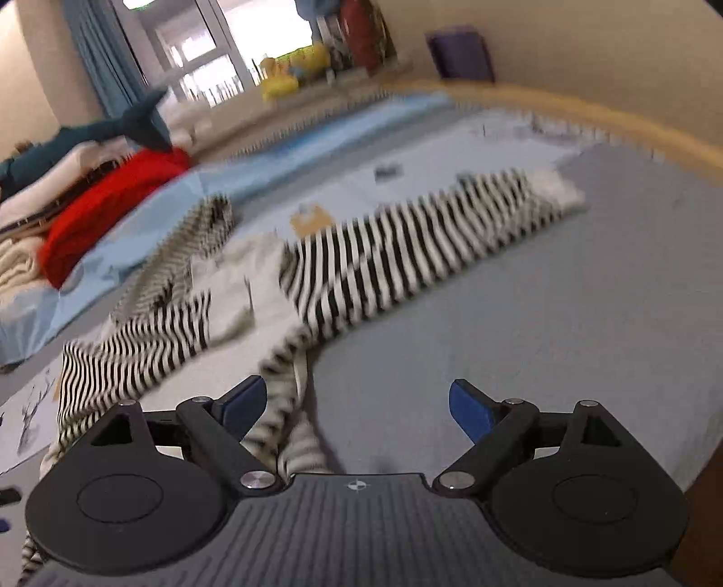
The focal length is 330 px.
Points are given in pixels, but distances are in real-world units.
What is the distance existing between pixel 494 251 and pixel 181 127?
4.954ft

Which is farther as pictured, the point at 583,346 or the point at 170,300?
the point at 170,300

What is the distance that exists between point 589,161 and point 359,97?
4.148ft

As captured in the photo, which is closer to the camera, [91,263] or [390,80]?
[91,263]

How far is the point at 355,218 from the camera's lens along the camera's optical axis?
1.615 feet

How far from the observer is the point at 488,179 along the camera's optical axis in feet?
1.359

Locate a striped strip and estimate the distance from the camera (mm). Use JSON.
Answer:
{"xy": [289, 398], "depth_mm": 252}

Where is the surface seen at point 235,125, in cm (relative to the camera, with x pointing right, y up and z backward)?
(-50.3, 77.3, -126.6)

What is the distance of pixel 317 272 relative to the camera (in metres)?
0.408

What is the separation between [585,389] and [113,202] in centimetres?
106.4

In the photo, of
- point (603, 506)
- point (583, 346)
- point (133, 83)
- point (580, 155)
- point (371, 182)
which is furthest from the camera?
point (133, 83)

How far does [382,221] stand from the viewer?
43.4 cm

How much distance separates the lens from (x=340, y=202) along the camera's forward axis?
0.560 metres

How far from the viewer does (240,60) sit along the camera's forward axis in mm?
1793

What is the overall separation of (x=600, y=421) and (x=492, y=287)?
24.0 cm

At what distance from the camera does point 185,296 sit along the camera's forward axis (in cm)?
48.3

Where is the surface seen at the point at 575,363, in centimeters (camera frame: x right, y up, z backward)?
(16.7, -4.5, -20.9)

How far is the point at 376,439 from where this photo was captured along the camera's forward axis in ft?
0.764
